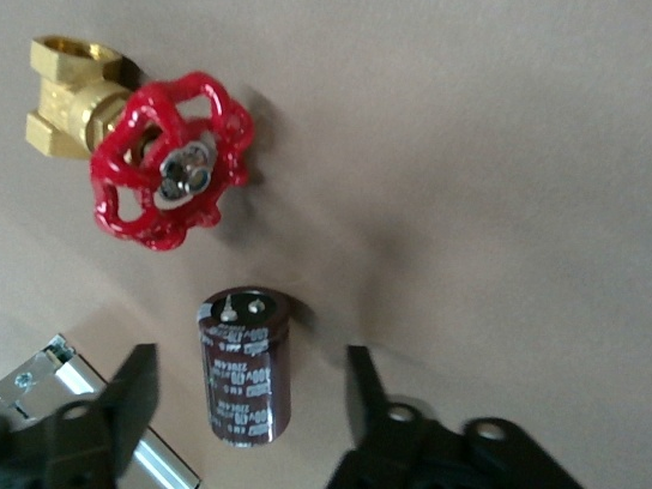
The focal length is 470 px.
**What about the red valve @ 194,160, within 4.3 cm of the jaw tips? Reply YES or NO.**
NO

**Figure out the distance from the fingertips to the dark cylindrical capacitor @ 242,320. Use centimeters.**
about 3.2 cm

